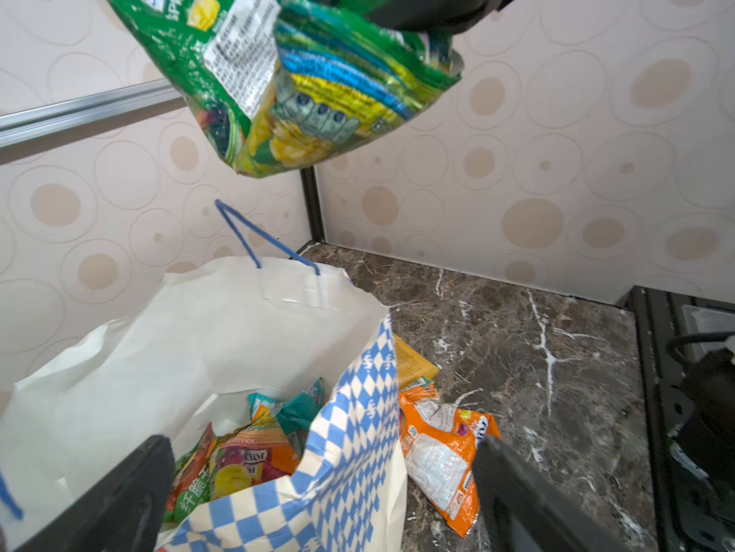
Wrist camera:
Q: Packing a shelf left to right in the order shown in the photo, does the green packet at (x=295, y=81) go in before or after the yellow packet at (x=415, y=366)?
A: before
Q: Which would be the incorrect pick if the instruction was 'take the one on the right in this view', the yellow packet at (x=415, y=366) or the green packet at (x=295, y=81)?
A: the green packet
